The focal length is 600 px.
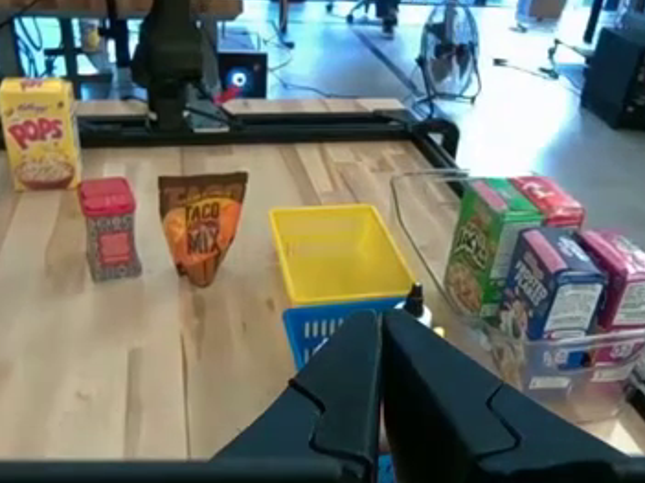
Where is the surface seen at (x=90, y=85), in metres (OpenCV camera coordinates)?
(-0.914, -0.617, 2.382)

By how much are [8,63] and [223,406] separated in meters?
1.455

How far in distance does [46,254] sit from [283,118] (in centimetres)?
43.3

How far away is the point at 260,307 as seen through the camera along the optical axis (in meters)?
0.566

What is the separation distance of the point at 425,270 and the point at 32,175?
46.7 cm

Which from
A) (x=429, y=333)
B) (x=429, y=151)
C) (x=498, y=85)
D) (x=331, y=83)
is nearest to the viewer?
(x=429, y=333)

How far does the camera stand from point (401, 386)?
0.286ft

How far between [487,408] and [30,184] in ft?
2.433

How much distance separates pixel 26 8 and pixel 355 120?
3.615ft

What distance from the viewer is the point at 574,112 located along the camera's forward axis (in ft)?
11.523

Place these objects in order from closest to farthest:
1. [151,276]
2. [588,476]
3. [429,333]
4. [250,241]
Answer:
[588,476] → [429,333] → [151,276] → [250,241]

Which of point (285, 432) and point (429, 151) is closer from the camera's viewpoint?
point (285, 432)

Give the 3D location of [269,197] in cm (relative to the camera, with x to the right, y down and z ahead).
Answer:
(-6.6, -5.5, 74.6)

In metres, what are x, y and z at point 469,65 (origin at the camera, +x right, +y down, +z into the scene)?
(0.826, -0.991, 3.353)

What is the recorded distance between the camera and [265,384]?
19.10 inches

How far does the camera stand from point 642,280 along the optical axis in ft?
1.392

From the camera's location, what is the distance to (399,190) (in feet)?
2.589

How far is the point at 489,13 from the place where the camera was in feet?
16.395

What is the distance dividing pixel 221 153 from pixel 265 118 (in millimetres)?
116

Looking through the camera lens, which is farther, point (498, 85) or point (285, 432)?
point (498, 85)

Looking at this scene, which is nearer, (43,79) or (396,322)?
(396,322)

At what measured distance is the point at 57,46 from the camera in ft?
6.069

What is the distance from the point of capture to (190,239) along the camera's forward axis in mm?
566
